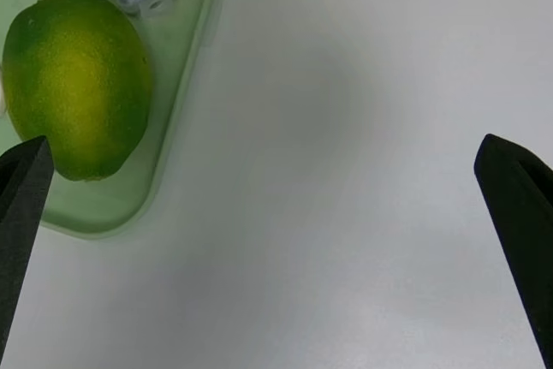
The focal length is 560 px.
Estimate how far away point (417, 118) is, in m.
0.262
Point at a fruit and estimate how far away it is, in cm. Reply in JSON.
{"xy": [78, 78], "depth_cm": 22.7}
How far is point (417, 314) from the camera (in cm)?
25.9
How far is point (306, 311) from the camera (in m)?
0.268
